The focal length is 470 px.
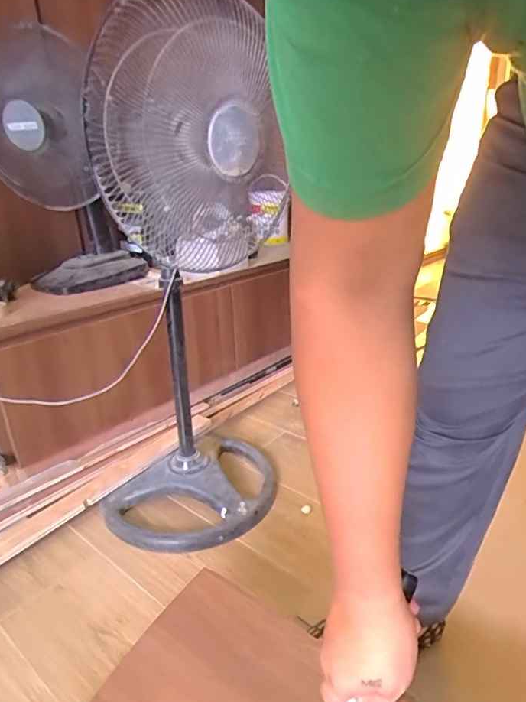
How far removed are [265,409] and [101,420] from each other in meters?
0.483

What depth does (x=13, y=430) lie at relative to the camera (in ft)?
3.358

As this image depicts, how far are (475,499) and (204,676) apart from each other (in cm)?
39.5

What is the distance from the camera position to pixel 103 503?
1.019m

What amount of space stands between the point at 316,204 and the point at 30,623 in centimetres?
87.5

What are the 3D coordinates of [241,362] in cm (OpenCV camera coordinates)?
(-7.3, 4.5, 164.3)

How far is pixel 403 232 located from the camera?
0.967ft

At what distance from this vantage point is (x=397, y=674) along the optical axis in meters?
0.345

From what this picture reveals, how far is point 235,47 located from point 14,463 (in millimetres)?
991

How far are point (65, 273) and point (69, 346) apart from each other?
30.6 cm

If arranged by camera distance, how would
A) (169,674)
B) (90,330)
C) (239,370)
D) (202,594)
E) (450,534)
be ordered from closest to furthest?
(169,674) < (202,594) < (450,534) < (90,330) < (239,370)

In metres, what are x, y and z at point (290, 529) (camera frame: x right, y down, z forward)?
(0.058, 0.380, 0.966)

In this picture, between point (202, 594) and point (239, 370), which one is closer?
point (202, 594)

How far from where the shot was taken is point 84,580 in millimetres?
882

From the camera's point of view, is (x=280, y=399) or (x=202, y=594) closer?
(x=202, y=594)

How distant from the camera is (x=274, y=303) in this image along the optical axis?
5.453 feet

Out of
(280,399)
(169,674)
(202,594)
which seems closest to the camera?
(169,674)

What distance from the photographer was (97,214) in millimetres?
1348

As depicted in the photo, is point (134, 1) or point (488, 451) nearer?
point (488, 451)

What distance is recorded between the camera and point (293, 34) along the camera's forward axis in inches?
9.40

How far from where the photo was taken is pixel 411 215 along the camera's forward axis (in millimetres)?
291

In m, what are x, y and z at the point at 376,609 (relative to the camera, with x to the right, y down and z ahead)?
(0.088, 0.200, 0.348)

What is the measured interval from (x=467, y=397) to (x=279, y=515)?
607 millimetres
